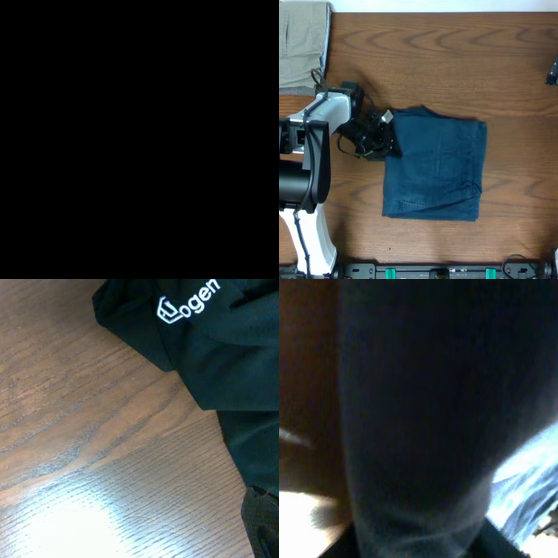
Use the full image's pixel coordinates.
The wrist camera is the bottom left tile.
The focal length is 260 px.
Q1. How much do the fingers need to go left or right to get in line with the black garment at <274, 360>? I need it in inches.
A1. Right 5.1 inches

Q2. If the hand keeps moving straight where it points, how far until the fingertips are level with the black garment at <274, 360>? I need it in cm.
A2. 13.6 centimetres

